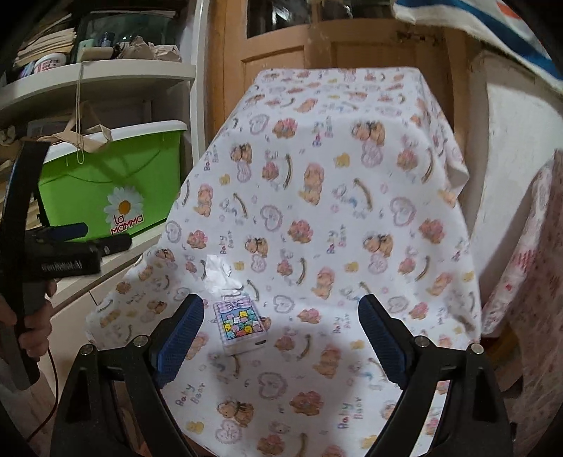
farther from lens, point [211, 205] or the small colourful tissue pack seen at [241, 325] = point [211, 205]
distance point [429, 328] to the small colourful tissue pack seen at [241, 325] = 26.5 cm
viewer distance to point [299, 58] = 46.8 cm
